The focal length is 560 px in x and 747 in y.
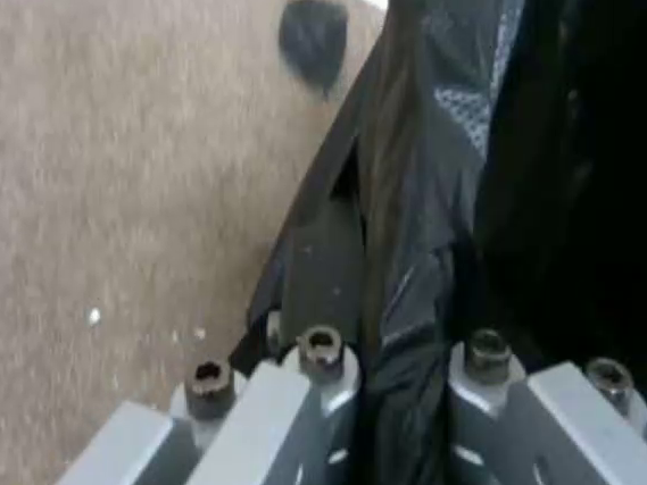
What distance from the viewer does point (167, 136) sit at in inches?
14.14

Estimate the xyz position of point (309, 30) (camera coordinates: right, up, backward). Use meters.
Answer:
(-0.010, 0.117, -0.405)

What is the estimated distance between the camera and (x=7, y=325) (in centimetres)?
32.2

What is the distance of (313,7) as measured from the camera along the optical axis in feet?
1.341

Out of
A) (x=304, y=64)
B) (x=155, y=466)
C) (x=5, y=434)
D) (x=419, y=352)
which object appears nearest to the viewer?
(x=155, y=466)

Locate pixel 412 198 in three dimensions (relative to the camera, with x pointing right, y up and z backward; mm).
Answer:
(17, 7, -110)

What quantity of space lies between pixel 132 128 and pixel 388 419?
29.4 cm

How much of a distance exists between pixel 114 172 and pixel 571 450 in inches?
12.56

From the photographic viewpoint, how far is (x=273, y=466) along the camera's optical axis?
0.255ft

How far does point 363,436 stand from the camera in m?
0.105

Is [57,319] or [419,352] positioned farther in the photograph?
[57,319]

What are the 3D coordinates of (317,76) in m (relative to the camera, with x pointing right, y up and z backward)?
(-0.004, 0.090, -0.401)

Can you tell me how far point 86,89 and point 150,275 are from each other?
9.7 cm

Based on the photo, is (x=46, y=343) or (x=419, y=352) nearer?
(x=419, y=352)

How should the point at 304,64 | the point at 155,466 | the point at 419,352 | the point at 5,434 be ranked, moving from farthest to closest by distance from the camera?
1. the point at 304,64
2. the point at 5,434
3. the point at 419,352
4. the point at 155,466

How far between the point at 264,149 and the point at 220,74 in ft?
0.160

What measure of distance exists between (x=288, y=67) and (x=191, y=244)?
0.387 feet

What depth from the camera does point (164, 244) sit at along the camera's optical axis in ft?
1.152

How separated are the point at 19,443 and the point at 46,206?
10.3 centimetres

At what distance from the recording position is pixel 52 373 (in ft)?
1.071

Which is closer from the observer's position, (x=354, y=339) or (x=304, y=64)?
(x=354, y=339)

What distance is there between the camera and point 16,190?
0.328 meters

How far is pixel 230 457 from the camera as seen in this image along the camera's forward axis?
3.07 inches
